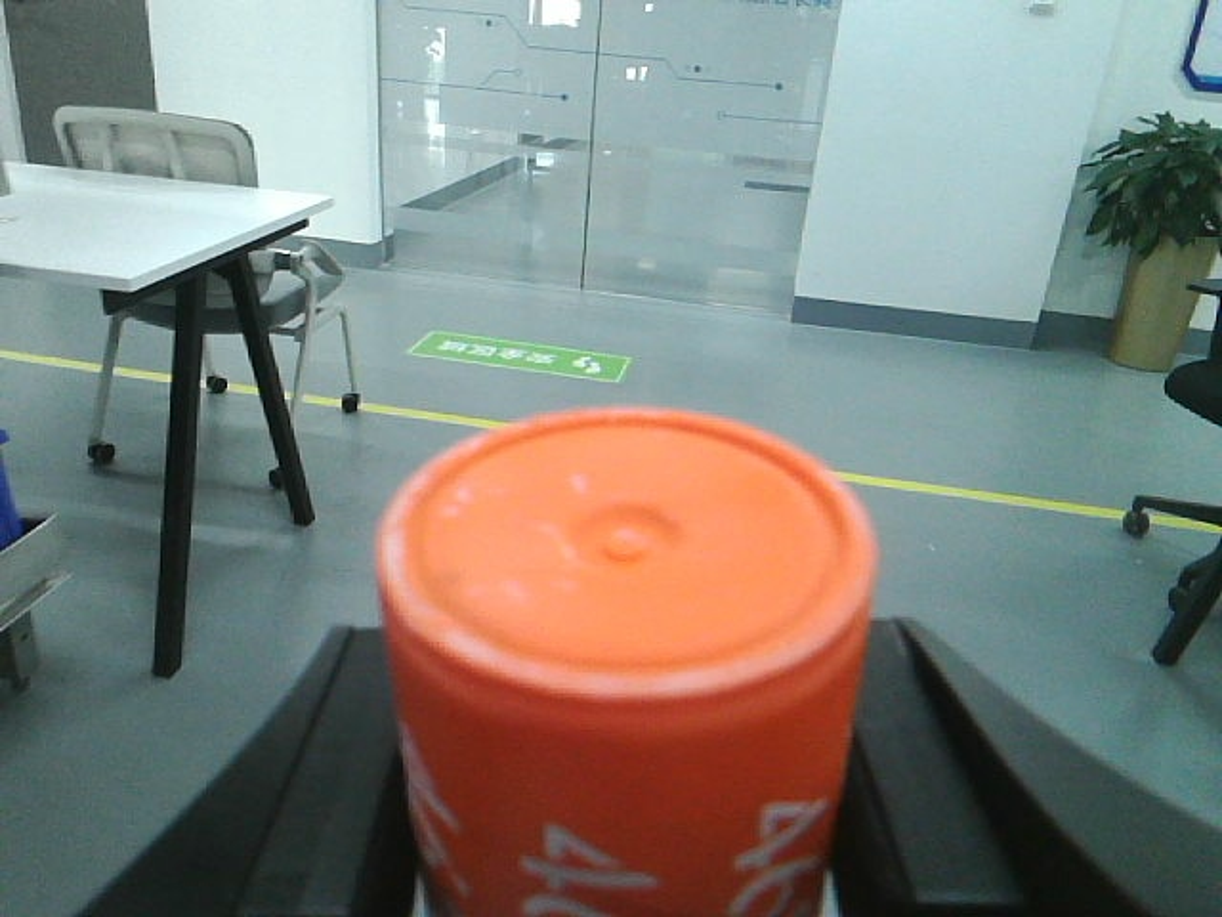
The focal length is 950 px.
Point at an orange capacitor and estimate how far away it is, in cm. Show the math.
Pixel: (629, 633)
Opposite edges: (390, 662), (863, 662)
Size in pixels = 863 - 390 = 473 px
True size ~ 3.8 cm
Depth = focal length * true size / size in pixels = 950 * 3.8 / 473 = 7.6 cm
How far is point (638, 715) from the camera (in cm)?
6.9
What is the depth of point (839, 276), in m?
3.792
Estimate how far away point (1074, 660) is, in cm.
187.4
